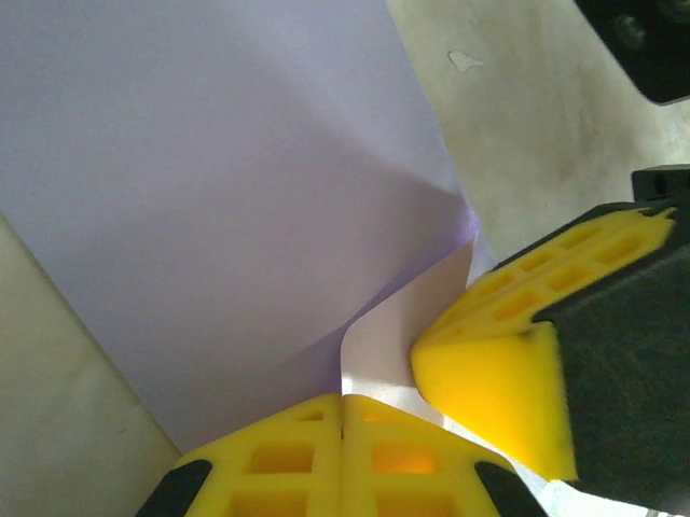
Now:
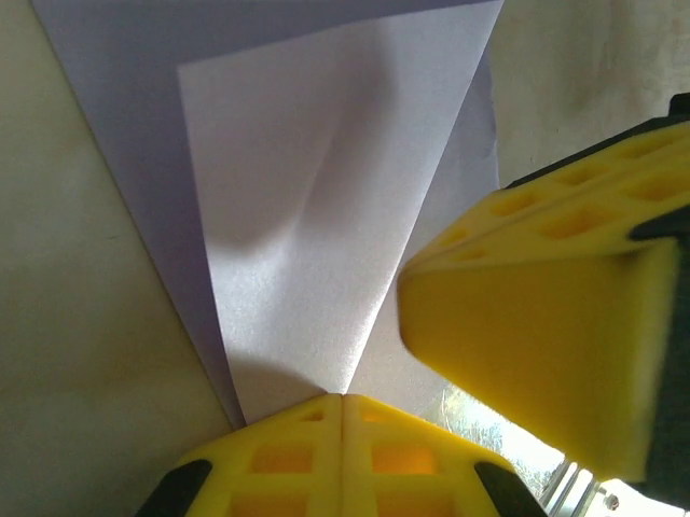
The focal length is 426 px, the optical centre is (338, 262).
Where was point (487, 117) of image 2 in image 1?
[465, 216]
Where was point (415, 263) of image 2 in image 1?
moved
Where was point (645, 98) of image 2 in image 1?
[640, 147]
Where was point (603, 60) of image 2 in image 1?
[582, 129]
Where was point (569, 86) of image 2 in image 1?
[549, 163]
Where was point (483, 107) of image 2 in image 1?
[459, 208]
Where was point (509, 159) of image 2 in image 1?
[496, 247]
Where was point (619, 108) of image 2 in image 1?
[612, 165]
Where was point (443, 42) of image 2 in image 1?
[407, 167]
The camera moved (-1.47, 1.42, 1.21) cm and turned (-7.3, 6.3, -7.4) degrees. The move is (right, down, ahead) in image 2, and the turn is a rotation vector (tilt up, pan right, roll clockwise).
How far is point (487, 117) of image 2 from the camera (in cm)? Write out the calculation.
Same point in image 1: (465, 216)
Lens distortion: small
With the camera's turn undone = (465, 216) rotated by (7.3, -6.3, 7.4) degrees = (426, 176)
Disparity in x = 426 - 487 = -61 px
Pixels from centre = 426 - 338 = 88 px
Depth = (focal length · move right - pixels from centre · move ahead) / disparity = (426 · (-1.47) - 88 · 1.21) / (-61) = (-626.22 - 106.48) / (-61) = -732.7 / (-61) = 12.0 cm
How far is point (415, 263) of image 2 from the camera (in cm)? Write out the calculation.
Same point in image 1: it moved, so can't triangulate
Depth by eye ≈ 7.5 cm
